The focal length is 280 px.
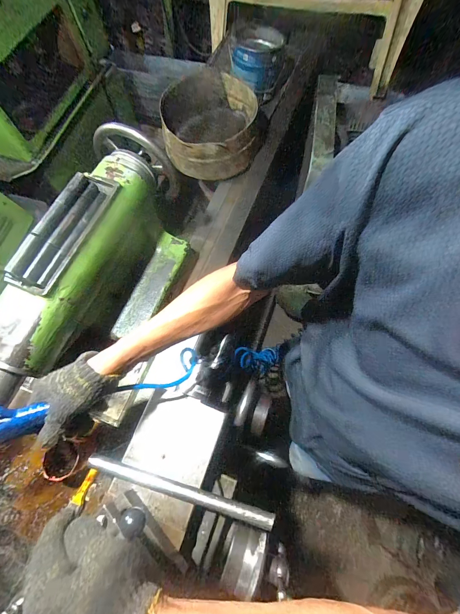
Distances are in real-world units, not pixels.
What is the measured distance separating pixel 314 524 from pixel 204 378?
109.9 cm

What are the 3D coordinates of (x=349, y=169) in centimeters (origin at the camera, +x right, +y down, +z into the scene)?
(9.9, -11.4, 23.1)

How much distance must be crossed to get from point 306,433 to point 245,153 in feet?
2.608

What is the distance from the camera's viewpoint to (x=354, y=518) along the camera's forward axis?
1.177 m

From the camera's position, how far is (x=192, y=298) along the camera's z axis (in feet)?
1.376

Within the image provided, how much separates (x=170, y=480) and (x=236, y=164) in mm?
839

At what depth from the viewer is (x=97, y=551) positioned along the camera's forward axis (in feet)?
0.828

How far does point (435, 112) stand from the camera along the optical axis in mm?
179

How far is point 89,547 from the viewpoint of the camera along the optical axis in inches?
10.04

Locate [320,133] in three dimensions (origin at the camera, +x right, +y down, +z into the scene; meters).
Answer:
(0.324, -0.624, 1.004)

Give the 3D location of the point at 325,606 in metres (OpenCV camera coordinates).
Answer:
(0.087, 0.273, 0.254)

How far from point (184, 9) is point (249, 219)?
1.942m

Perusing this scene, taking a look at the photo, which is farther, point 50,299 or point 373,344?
point 50,299

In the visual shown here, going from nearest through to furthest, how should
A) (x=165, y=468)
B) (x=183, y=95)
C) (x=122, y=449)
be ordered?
1. (x=165, y=468)
2. (x=122, y=449)
3. (x=183, y=95)

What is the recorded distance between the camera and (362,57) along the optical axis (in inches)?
65.01

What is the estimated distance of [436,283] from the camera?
0.667ft

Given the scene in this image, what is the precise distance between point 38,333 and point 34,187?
4.461ft

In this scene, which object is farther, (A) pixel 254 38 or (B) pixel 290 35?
(B) pixel 290 35

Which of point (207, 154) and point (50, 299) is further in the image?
point (207, 154)

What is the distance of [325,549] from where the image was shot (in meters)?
1.131

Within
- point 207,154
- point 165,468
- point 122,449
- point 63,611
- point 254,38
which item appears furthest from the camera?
point 254,38

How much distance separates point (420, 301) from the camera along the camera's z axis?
217 mm

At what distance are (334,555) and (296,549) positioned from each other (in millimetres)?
151
